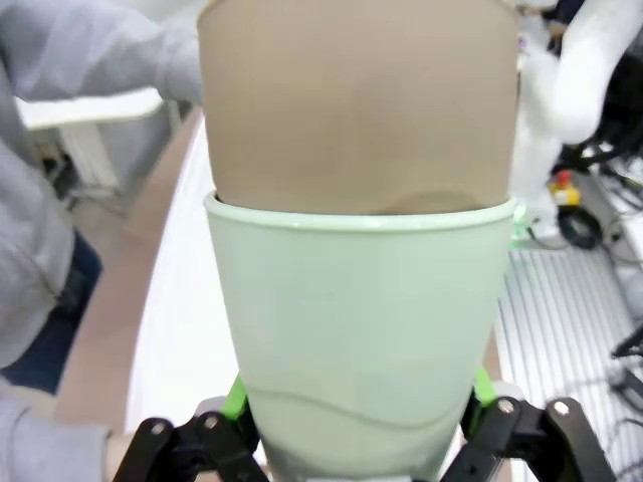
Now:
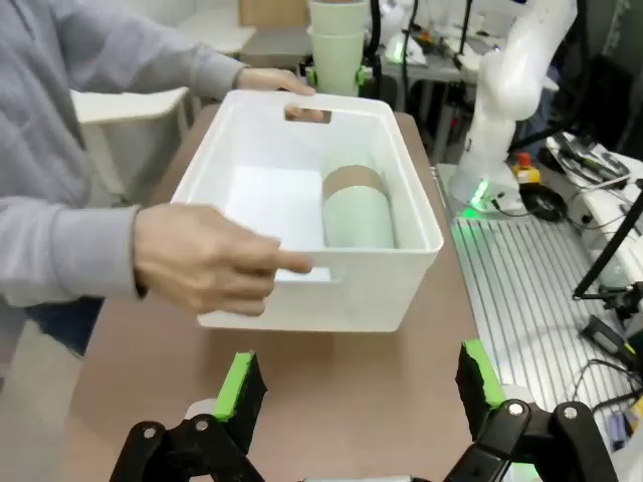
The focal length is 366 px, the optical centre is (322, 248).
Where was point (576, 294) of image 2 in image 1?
[614, 353]
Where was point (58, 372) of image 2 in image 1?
hidden
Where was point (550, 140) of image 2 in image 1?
[586, 151]
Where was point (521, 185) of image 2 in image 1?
[558, 207]
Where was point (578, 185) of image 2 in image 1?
[618, 210]
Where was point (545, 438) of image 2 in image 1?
on the gripper
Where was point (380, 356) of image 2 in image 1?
hidden
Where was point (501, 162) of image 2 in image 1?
[542, 184]
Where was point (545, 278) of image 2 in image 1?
[578, 322]
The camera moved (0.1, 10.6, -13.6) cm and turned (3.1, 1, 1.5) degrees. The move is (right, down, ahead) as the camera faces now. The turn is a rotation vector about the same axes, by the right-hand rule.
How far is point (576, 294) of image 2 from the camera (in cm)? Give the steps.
In image 1: (614, 353)
Lens distortion: too large to triangulate
Depth by eye ≈ 61.3 cm
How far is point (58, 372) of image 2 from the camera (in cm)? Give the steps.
In image 1: hidden, so can't triangulate
Depth by eye ≈ 128.1 cm
